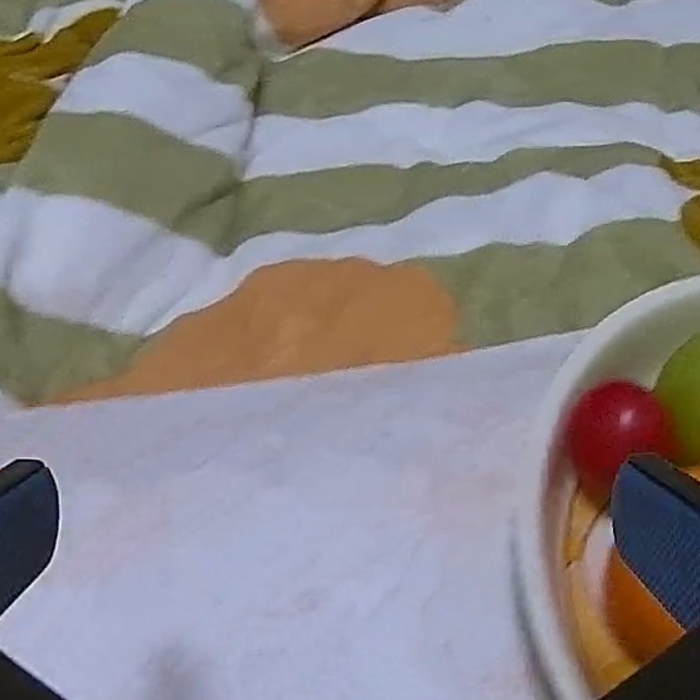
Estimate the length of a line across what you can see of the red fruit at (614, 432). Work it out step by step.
Real size ≈ 3.1 cm
Edge pixels: (569, 464), (659, 402)
Size in pixels = √((659 - 569)² + (464 - 402)²) = 109 px
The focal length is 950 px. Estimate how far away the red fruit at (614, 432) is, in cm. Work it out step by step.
Depth = focal length × real size / size in pixels = 950 × 3.1 / 109 = 27.0 cm
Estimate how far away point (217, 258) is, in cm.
57.9
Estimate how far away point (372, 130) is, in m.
0.690
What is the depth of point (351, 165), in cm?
65.9
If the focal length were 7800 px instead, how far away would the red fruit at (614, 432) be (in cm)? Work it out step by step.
Depth = focal length × real size / size in pixels = 7800 × 3.1 / 109 = 221.8 cm
